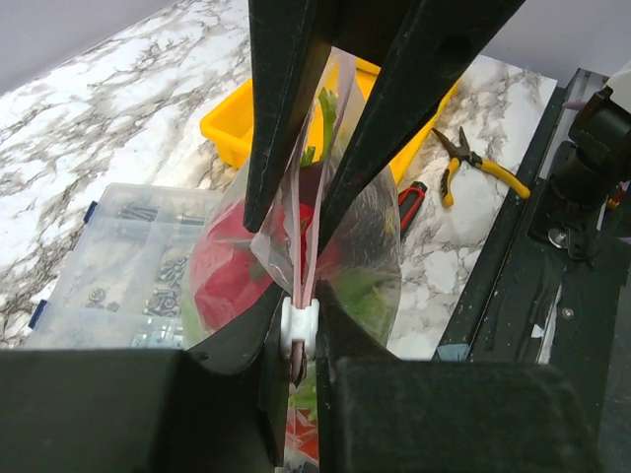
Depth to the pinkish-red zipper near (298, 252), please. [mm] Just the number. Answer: 127
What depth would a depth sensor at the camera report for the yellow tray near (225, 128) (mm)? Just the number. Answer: 496
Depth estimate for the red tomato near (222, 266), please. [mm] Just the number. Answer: 171
